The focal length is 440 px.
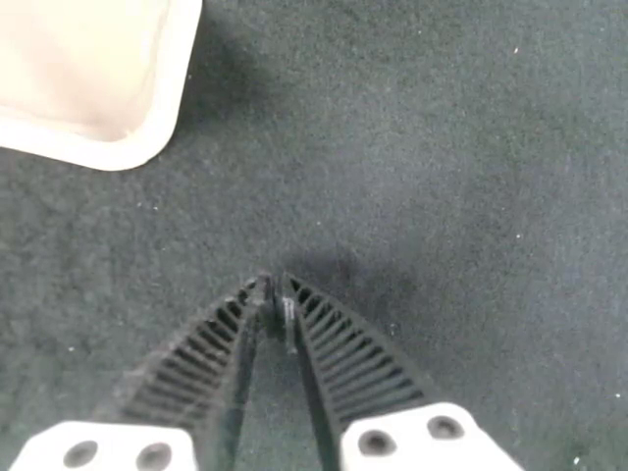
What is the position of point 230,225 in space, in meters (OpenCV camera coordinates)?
(-0.031, -0.003, 0.136)

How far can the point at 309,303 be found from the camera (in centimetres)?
12.0

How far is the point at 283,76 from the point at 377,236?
61mm

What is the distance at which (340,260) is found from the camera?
0.471 ft

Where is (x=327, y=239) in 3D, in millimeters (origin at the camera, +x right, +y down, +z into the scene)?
(-1, 1, 143)

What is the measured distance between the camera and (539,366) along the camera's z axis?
15.9cm

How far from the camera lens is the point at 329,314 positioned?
11.1 centimetres

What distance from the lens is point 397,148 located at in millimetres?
151

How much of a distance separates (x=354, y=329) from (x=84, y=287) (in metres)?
0.077

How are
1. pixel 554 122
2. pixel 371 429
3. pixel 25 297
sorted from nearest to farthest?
pixel 371 429 → pixel 25 297 → pixel 554 122

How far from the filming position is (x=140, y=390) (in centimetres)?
8.5

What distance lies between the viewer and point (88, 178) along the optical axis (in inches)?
4.98

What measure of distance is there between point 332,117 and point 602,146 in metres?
0.107

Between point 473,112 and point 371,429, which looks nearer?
point 371,429

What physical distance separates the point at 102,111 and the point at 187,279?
5.4 cm

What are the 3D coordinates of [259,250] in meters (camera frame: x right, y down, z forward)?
(-0.022, 0.005, 0.138)

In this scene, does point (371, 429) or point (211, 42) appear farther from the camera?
point (211, 42)

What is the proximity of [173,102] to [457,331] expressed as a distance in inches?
4.59

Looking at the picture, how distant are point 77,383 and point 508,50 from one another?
7.01 inches

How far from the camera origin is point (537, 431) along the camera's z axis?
15.8cm

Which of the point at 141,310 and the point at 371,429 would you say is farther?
the point at 141,310

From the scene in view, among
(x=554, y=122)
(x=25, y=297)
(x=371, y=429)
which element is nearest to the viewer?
(x=371, y=429)

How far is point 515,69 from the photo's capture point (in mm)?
163
